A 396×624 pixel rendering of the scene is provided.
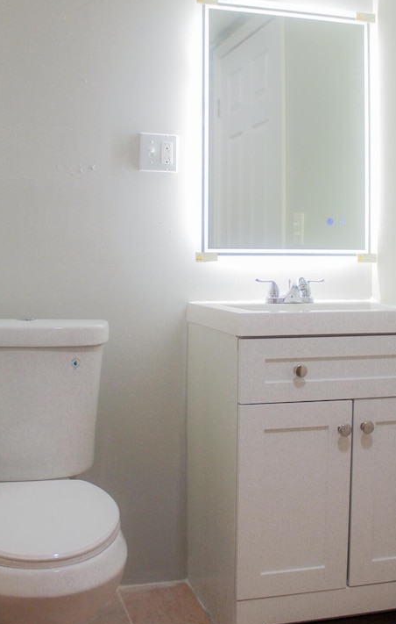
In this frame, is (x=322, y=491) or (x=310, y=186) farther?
(x=310, y=186)

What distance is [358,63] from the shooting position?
2.22m

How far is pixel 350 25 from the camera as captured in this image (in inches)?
87.0

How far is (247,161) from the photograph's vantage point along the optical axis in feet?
6.96

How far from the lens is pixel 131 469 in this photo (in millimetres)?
2081

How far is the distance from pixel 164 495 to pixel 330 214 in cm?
101

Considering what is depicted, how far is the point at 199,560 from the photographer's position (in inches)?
79.1

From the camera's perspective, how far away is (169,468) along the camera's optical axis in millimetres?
2114

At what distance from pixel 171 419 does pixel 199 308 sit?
0.37m

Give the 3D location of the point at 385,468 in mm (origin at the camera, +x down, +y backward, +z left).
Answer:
(395, -1804, -477)

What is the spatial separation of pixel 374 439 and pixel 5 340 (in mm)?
945

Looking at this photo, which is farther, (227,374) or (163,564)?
(163,564)

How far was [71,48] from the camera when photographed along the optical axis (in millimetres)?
1954

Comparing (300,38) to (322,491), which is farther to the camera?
(300,38)

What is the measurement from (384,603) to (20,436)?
1.02 m

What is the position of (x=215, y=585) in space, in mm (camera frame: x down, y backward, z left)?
(713, -1869, -44)

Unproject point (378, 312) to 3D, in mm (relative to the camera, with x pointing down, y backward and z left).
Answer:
(2, -1769, -453)

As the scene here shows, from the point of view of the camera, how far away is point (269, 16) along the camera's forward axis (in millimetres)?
2122

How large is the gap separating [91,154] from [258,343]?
0.76m

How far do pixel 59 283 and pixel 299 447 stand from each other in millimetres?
803

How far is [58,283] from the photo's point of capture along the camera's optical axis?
1983 mm
